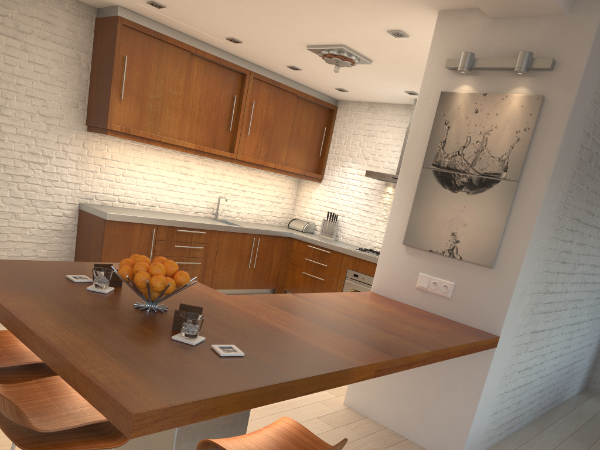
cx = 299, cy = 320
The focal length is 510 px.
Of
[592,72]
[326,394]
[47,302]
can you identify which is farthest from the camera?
[326,394]

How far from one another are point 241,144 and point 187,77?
101cm

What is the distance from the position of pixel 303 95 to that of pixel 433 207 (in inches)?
160

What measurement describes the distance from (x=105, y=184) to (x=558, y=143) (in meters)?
4.57

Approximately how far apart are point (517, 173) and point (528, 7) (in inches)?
34.8

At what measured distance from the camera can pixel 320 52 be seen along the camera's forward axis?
480 centimetres

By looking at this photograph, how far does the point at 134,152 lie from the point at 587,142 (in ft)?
14.9

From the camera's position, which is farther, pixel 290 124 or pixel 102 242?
pixel 290 124

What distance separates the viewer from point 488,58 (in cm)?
306

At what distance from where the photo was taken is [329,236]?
7.34 meters

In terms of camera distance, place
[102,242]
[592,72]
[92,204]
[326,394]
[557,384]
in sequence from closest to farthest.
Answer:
[592,72], [326,394], [557,384], [102,242], [92,204]

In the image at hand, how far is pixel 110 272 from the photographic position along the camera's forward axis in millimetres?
2322

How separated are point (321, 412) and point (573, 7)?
9.55 ft

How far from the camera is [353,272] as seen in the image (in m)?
6.48

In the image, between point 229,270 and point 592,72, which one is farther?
point 229,270

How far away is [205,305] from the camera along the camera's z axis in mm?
2469

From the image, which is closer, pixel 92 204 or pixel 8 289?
pixel 8 289

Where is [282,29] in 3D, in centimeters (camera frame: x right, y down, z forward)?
(-15, -252, 442)

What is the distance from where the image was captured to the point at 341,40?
4.40 metres

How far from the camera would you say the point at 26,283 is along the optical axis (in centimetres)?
221

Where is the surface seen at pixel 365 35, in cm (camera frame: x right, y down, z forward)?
(53, -230, 412)

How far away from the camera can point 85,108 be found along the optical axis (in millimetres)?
5240

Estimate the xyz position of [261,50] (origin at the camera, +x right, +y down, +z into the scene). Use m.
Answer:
(-0.40, -2.81, 5.33)
